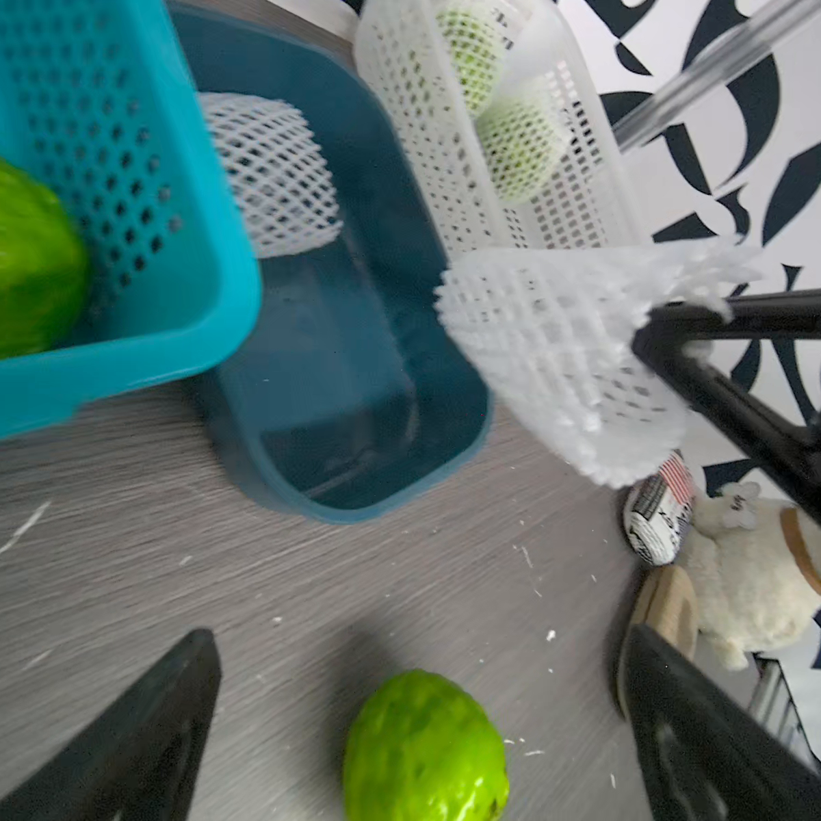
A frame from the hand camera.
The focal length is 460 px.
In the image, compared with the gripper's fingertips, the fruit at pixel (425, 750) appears lower.
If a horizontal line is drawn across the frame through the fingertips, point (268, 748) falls below it.
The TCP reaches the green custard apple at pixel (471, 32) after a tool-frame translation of 4.8 cm right, 16.6 cm up and 39.1 cm forward.
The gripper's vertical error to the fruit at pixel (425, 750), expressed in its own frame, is 12.6 cm down.
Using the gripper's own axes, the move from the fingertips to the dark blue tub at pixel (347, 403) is 4.0 cm left, 4.7 cm down and 19.5 cm forward.
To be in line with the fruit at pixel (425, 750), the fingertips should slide 0.6 cm right.
